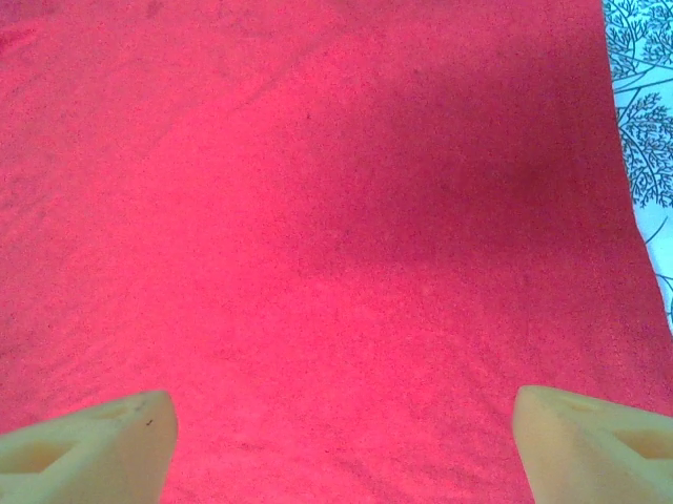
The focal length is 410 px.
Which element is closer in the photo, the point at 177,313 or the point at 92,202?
the point at 177,313

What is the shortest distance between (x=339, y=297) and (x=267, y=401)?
0.221ft

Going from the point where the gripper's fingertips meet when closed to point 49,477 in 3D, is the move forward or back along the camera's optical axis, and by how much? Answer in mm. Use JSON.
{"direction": "back", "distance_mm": 34}

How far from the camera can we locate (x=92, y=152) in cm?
31.2

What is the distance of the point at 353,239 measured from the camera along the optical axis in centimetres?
20.8

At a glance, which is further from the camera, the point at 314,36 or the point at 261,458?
the point at 314,36

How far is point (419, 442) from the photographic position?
0.590ft

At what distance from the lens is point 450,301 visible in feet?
0.603

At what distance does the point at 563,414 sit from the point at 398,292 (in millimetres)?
120

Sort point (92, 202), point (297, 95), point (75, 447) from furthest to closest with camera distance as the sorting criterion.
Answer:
1. point (92, 202)
2. point (297, 95)
3. point (75, 447)

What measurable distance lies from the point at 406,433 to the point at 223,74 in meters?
0.239

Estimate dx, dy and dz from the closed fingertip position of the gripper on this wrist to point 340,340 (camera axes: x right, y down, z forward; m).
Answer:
(-0.001, 0.008, 0.110)

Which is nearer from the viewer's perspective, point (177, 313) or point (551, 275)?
point (551, 275)

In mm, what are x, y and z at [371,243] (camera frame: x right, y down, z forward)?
(16, -4, 204)

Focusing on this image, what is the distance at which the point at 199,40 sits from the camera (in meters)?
0.281

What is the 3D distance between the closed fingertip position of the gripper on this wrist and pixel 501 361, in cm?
10.3

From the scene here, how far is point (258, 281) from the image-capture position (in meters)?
0.229

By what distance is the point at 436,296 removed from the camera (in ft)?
0.612

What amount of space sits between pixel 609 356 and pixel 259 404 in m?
0.163

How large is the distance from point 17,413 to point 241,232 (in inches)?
9.13

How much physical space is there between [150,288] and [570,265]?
0.237m

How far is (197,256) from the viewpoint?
9.87 inches

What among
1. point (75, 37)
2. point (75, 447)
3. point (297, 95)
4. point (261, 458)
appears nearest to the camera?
point (75, 447)

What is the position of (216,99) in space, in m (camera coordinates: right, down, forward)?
(-0.080, -0.099, 0.265)

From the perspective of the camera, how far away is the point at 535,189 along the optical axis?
0.176 m

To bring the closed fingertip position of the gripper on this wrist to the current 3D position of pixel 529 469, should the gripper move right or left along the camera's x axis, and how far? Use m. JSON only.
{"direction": "right", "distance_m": 0.040}

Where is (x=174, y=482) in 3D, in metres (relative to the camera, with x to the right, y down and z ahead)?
(-0.094, 0.131, 0.230)
